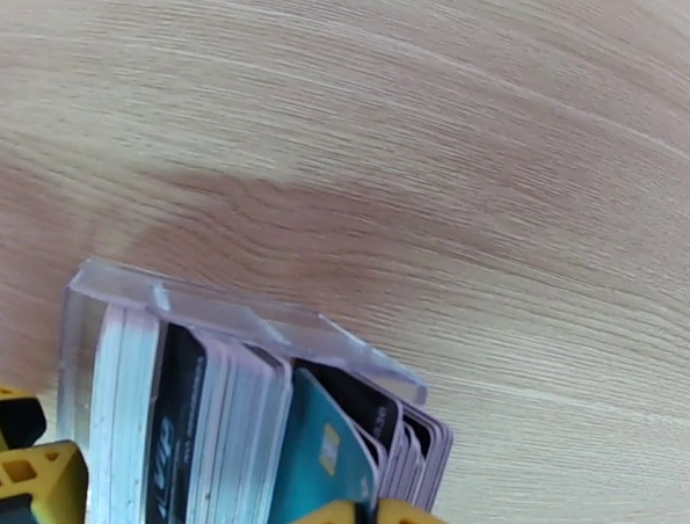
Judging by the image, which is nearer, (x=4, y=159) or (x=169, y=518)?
(x=169, y=518)

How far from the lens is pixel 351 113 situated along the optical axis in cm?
17.0

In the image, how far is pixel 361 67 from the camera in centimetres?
17.0

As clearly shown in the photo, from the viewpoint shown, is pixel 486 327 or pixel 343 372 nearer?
pixel 343 372

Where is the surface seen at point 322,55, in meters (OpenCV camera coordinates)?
(-0.008, -0.076, 0.168)

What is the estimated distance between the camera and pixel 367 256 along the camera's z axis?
6.77 inches

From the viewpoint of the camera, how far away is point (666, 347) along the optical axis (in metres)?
0.184

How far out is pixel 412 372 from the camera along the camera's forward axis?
0.570 feet

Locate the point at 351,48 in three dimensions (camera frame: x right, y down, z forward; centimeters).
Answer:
(0.2, -7.9, 16.9)

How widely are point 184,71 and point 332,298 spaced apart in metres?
0.101

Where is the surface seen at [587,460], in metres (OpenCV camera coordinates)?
(0.107, 0.087, 0.182)

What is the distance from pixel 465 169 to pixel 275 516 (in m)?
0.132

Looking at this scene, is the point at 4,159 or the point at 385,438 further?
the point at 4,159

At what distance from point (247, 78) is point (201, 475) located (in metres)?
0.133

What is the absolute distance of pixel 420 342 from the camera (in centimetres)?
17.5

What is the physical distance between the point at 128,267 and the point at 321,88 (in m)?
0.095

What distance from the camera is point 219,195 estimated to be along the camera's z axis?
16.7cm

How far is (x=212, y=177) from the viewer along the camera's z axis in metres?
0.167

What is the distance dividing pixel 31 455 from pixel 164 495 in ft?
0.147

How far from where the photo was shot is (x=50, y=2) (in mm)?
157

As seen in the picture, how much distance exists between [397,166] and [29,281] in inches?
5.88
